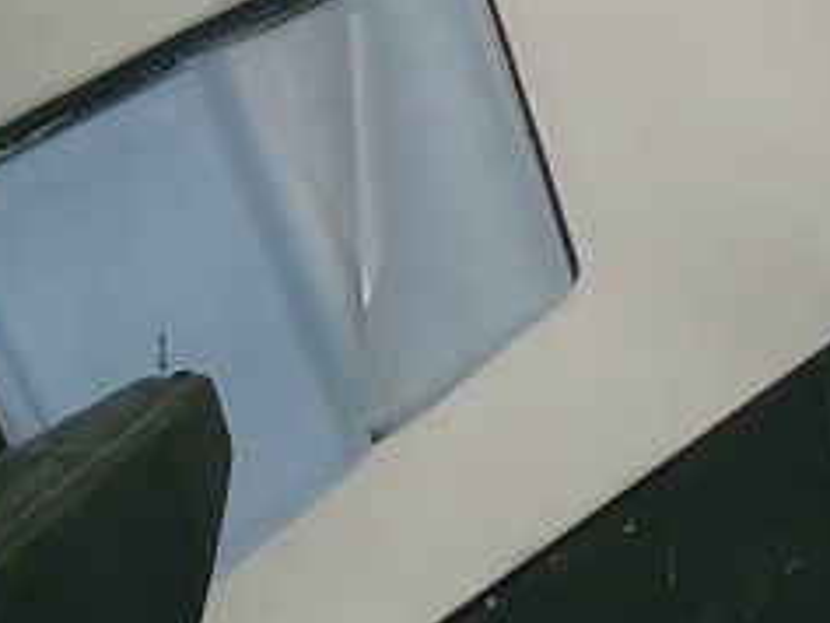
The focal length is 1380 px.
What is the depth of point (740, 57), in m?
0.418
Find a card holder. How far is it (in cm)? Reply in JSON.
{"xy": [236, 257], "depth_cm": 27.4}
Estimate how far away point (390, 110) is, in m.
0.298
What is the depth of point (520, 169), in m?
0.327
